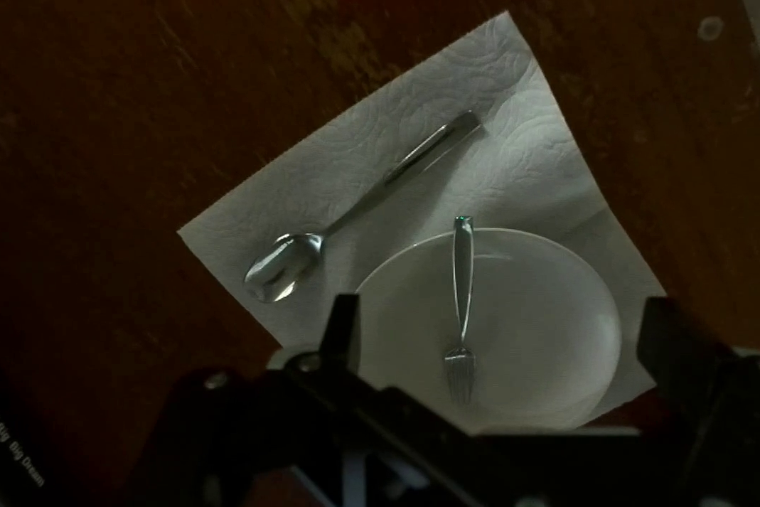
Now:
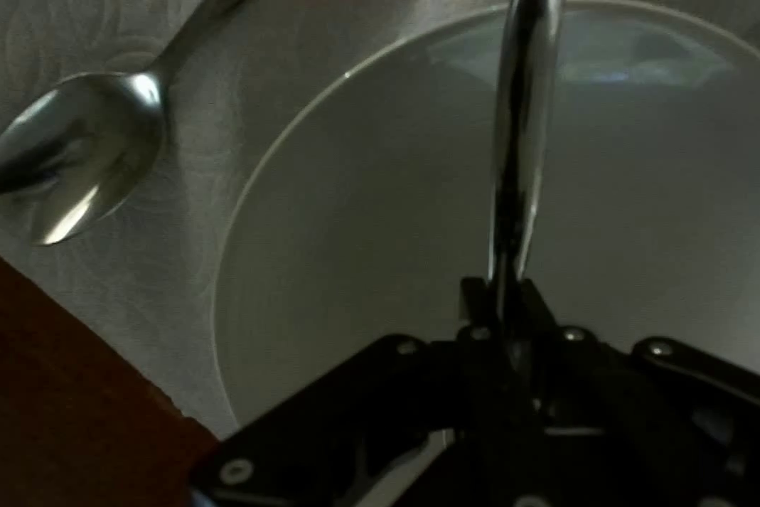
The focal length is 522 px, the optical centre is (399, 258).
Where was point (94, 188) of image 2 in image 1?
[294, 281]
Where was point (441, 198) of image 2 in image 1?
[438, 293]
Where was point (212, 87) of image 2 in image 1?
[343, 241]
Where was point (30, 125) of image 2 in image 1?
[276, 261]
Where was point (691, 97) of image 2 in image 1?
[542, 264]
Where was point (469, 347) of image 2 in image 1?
on the gripper
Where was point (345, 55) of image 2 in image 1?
[401, 231]
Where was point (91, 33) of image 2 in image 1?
[295, 217]
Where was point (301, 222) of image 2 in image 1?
[378, 302]
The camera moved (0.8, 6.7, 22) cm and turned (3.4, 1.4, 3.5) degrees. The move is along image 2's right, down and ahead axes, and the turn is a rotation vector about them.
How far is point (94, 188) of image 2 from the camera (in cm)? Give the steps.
In image 1: (294, 281)
Lens distortion: small
Corrected for the turn = (294, 281) rotated by (-3.4, -1.4, -3.5) degrees = (283, 319)
Parallax in x = 283 - 94 = 189 px
Pixels from centre = 283 - 399 = -116 px
Depth = (focal length × move right - pixels from centre × move ahead) / parallax = (522 × 0.8 - (-116) × 22) / 189 = (417.6 - (-2552)) / 189 = 2969.6 / 189 = 15.7 cm
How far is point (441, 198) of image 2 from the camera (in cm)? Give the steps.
In image 1: (438, 293)
Lens distortion: small
Corrected for the turn = (438, 293) rotated by (-3.4, -1.4, -3.5) degrees = (428, 322)
Parallax in y = 322 - 198 = 124 px
Pixels from centre = 322 - 258 = 64 px
Depth = (focal length × move down - pixels from centre × move ahead) / parallax = (522 × 6.7 - 64 × 22) / 124 = (3497.4 - 1408) / 124 = 2089.4 / 124 = 16.9 cm
